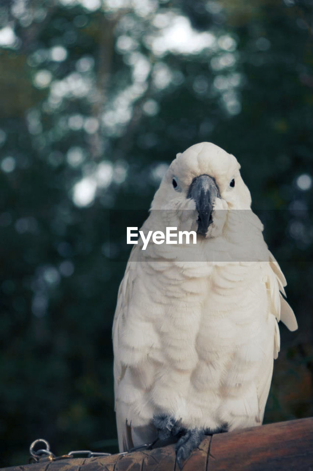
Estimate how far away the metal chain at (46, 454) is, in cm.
80.1
